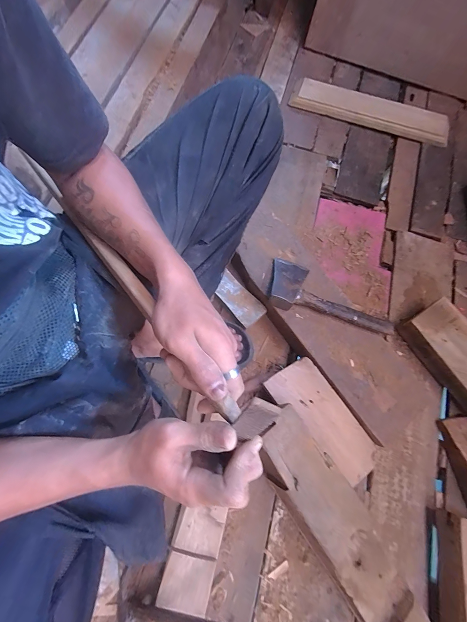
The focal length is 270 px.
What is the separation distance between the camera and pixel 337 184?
78.3 centimetres

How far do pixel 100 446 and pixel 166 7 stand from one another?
1132 millimetres

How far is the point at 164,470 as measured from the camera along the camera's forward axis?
234 millimetres

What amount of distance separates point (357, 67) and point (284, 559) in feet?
4.384

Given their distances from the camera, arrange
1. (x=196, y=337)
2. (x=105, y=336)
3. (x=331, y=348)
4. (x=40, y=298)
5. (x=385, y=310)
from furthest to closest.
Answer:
1. (x=385, y=310)
2. (x=331, y=348)
3. (x=105, y=336)
4. (x=40, y=298)
5. (x=196, y=337)

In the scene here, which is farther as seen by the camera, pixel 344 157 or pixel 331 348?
pixel 344 157

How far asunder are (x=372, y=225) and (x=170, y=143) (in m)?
0.575

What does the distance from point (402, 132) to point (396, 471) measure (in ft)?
2.934

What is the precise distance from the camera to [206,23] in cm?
76.6

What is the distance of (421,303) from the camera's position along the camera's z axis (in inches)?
26.08

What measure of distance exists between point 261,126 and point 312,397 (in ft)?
1.496

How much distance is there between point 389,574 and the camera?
453 mm

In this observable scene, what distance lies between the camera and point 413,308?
0.661m

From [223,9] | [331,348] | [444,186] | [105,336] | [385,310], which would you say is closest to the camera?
[105,336]

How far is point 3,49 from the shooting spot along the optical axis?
0.196m

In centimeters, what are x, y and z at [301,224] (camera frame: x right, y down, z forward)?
(18.2, -23.1, 73.2)

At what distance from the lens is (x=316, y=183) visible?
0.777 metres

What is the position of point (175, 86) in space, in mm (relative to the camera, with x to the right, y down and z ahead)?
(-143, -558, 681)

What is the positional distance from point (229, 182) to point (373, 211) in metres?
0.549

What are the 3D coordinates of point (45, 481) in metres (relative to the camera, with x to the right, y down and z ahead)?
(-0.170, 0.154, 0.248)

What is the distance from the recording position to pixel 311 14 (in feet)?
3.115

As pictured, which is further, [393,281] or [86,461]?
[393,281]
